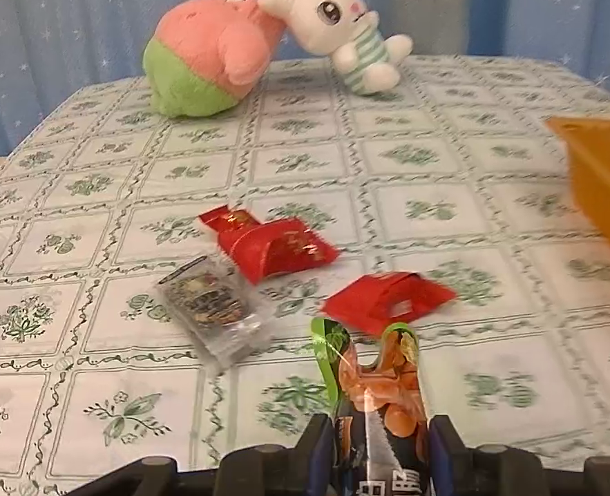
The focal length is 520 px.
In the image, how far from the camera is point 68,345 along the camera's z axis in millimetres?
298

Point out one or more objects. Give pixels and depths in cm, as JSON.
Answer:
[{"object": "dark sausage packet", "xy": [380, 409], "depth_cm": 13.7}]

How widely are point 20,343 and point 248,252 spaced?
0.547ft

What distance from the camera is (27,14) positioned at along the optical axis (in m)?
0.92

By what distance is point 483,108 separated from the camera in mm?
549

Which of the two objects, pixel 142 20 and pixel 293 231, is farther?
pixel 142 20

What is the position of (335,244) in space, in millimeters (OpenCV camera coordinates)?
(21, -3, 362)

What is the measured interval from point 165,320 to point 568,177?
35.7 centimetres

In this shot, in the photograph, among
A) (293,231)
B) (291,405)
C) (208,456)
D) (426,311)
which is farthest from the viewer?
(293,231)

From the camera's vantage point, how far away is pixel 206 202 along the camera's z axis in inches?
16.49

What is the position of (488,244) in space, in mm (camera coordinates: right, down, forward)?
(128, -4, 347)

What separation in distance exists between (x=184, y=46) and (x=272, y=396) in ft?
1.31

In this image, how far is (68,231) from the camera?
1.319 ft

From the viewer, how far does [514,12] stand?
0.77 meters

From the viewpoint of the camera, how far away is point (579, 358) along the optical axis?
257mm

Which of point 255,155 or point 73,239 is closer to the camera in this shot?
point 73,239

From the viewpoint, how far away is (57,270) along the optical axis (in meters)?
0.36

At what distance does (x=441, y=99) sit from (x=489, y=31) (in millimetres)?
332
